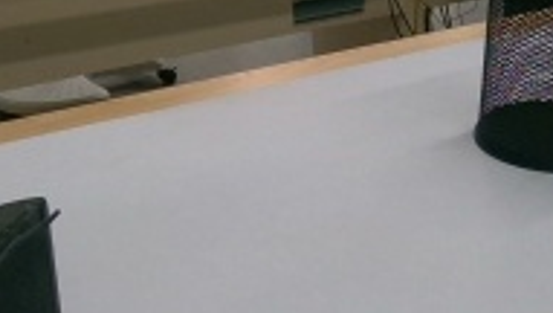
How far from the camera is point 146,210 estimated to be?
0.319 m

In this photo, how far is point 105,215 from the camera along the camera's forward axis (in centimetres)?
31.7

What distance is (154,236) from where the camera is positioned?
0.297 meters

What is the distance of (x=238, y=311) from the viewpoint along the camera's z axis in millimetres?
245

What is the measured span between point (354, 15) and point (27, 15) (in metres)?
0.814

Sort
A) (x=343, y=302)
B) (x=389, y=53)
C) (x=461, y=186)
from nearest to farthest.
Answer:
1. (x=343, y=302)
2. (x=461, y=186)
3. (x=389, y=53)

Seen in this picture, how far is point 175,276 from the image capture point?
0.268 meters

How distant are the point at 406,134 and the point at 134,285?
193mm

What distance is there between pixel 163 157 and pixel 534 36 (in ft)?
0.695

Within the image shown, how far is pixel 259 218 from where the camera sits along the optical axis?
305 millimetres

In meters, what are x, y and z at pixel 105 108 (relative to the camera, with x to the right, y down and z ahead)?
(-0.136, -0.037, 0.503)

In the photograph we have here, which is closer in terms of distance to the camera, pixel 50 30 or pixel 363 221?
pixel 363 221

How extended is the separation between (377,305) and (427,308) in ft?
0.062

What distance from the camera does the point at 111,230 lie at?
304 mm

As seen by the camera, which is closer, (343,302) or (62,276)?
(343,302)

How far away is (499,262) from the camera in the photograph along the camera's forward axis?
26.3 cm

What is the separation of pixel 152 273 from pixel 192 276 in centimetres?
1.8

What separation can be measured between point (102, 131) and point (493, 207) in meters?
0.247

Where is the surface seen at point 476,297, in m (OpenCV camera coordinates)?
(0.079, 0.056, 0.245)

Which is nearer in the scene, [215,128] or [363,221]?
[363,221]

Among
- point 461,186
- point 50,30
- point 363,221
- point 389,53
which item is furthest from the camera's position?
point 50,30

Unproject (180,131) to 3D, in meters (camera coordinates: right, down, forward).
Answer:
(-0.061, -0.015, 0.405)

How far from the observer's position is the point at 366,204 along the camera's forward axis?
31.3 cm
